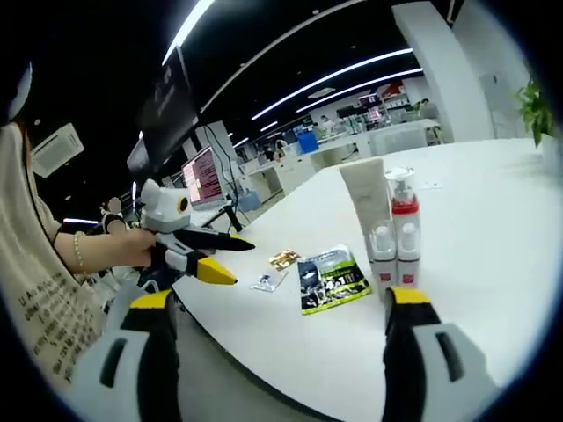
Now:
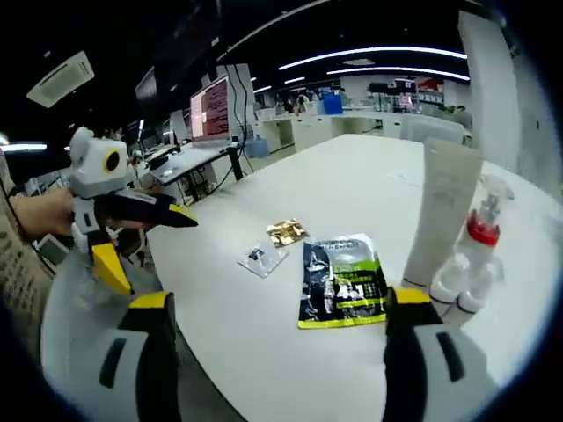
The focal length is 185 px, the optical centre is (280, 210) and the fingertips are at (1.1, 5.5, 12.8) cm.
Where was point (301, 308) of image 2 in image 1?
[302, 302]
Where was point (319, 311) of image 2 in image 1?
[315, 301]
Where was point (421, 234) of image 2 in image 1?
[362, 226]
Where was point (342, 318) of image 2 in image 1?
[331, 301]
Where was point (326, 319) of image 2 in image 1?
[320, 304]
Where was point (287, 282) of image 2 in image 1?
[289, 290]
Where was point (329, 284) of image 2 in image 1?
[319, 282]
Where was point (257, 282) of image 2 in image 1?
[267, 296]
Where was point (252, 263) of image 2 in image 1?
[262, 285]
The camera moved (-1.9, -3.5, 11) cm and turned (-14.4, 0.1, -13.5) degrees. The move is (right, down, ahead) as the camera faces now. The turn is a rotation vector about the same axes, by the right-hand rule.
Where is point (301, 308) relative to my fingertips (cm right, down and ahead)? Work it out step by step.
Match in image 1: (302, 302)
Lens distortion: small
With the camera's turn undone = (302, 302) rotated by (14.4, -0.1, 13.5) degrees = (285, 252)
Parallax in y = 252 - 308 = -56 px
Pixels from centre = 252 - 210 = 42 px
Depth = (focal length · move down - pixels from centre · move ahead) / parallax = (185 · (-3.5) - 42 · 11) / (-56) = (-647.5 - 462) / (-56) = -1109.5 / (-56) = 19.8 cm
Right of the camera ≈ 2.5 cm
Down from the camera ≈ 11.7 cm
Offset = (right, down, depth) - fingertips = (2.5, 11.7, 19.8) - (1.1, 5.5, 12.8) = (1.4, 6.2, 7.0) cm
Would closing now pinch that exact spot? no
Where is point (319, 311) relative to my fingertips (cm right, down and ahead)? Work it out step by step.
Match in image 1: (315, 301)
Lens distortion: significant, but it mostly cancels in the depth
With the camera's turn undone = (315, 301) rotated by (14.4, -0.1, 13.5) degrees = (297, 254)
Parallax in y = 254 - 311 = -57 px
Pixels from centre = 254 - 210 = 44 px
Depth = (focal length · move down - pixels from centre · move ahead) / parallax = (185 · (-3.5) - 44 · 11) / (-57) = (-647.5 - 484) / (-57) = -1131.5 / (-57) = 19.9 cm
Right of the camera ≈ 4.8 cm
Down from the camera ≈ 12.5 cm
Offset = (right, down, depth) - fingertips = (4.8, 12.5, 19.9) - (1.1, 5.5, 12.8) = (3.7, 7.0, 7.1) cm
Would closing now pinch that exact spot? no
